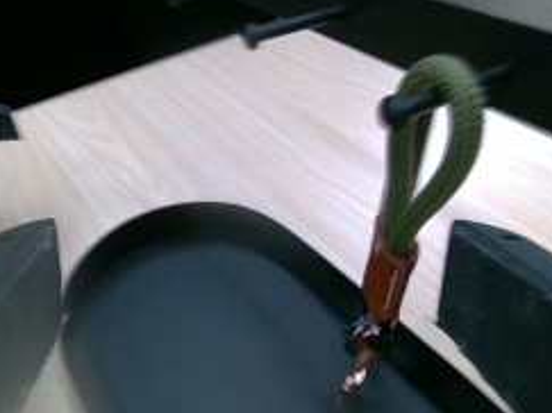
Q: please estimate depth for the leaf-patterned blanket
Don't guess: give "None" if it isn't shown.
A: None
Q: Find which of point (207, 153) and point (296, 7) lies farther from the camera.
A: Point (207, 153).
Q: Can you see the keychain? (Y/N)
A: Y.
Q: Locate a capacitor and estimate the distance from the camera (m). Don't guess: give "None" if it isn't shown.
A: None
